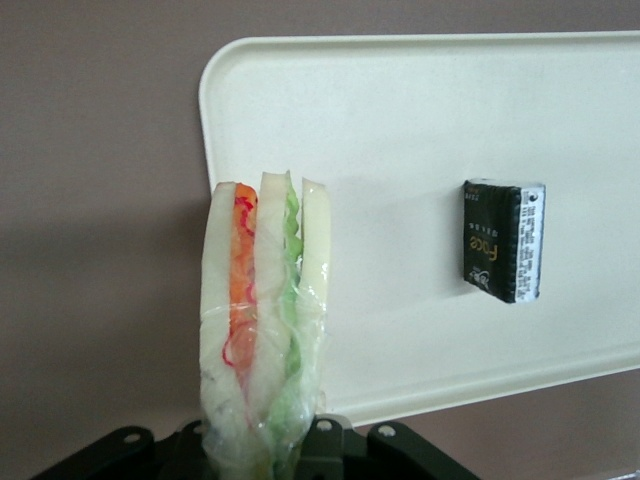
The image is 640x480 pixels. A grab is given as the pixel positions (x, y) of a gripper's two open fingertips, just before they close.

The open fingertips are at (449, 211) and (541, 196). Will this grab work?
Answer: Yes

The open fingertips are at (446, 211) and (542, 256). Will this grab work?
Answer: Yes

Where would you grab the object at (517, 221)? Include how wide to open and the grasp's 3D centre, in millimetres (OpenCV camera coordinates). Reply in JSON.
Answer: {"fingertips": [[483, 298], [489, 172]], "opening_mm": 88, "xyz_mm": [111, -5, 262]}

